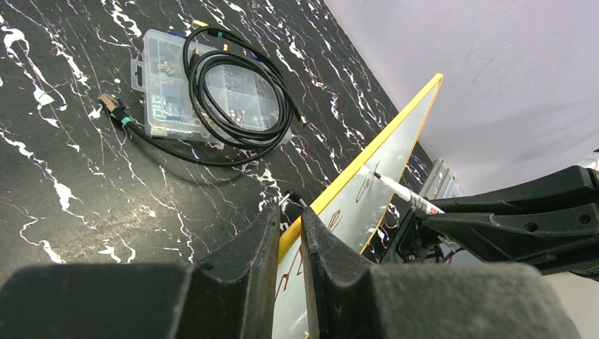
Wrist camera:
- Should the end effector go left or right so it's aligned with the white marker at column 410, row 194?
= right
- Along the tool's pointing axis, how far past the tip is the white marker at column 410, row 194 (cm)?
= 7.7
